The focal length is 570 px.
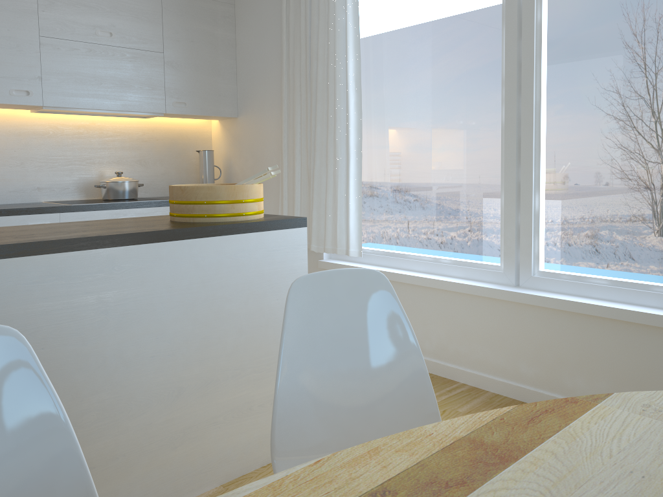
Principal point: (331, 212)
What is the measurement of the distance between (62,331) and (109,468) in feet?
1.57

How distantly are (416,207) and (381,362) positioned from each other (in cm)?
201

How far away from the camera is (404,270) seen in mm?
3335

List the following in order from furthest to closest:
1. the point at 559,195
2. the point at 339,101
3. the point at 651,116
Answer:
the point at 339,101 → the point at 559,195 → the point at 651,116

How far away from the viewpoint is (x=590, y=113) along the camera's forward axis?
8.40 feet

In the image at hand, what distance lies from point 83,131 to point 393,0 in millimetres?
2304

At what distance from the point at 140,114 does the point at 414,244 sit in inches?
81.1

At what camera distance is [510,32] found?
9.14ft

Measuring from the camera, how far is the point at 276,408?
124 cm

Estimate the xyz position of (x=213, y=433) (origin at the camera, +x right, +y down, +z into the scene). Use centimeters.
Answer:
(-42, 79, 205)

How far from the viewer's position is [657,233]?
2.39m

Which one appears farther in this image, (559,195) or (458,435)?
(559,195)

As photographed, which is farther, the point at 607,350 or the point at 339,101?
the point at 339,101

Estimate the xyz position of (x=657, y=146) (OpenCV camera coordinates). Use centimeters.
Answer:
(135, -27, 237)

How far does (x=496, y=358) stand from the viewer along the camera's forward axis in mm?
2886

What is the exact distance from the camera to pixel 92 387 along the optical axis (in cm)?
175

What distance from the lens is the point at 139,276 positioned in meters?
1.84

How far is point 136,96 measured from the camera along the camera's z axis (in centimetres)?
387

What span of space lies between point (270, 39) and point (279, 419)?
3.30 metres

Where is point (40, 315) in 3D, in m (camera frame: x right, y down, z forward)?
(-0.83, 0.30, 1.64)

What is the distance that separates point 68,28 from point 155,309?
2453 mm

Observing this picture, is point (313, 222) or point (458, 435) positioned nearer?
point (458, 435)

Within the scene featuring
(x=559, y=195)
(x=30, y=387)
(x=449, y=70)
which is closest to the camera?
(x=30, y=387)
